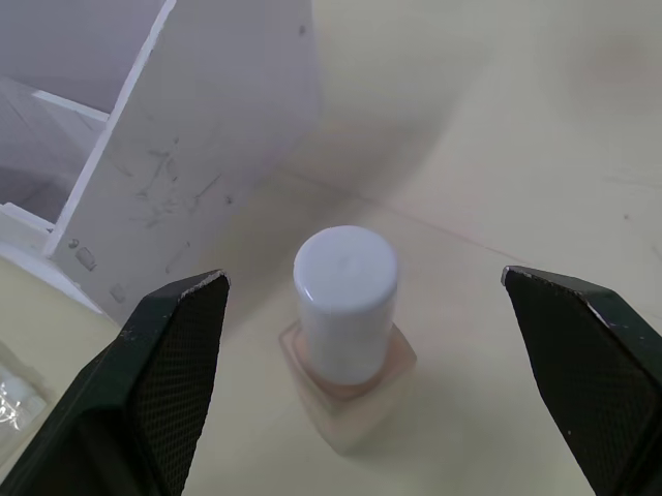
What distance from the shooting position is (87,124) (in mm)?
176

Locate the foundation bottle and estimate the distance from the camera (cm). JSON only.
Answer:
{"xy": [347, 332], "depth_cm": 8.8}

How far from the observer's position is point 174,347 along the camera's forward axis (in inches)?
2.65

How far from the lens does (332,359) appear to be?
0.326 feet

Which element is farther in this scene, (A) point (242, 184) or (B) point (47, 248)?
(A) point (242, 184)

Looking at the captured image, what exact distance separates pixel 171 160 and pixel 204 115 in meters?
0.03

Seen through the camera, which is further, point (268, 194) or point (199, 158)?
point (268, 194)

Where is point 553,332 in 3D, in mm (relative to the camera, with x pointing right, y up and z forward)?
(44, -17, 80)

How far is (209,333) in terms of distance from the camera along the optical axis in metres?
0.09

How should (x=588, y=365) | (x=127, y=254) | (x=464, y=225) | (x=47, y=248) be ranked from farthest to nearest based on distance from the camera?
(x=464, y=225), (x=127, y=254), (x=47, y=248), (x=588, y=365)

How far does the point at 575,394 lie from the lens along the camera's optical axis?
0.241ft

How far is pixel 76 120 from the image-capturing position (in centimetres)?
18.1

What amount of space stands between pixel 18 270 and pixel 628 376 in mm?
268

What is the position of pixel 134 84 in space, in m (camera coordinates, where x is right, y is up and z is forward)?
(-0.072, 0.059, 0.147)

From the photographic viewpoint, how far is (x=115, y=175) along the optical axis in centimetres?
15.4

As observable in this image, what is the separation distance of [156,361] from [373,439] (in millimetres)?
111

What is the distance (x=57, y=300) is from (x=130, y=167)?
0.10 m

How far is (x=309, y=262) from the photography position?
0.267 ft
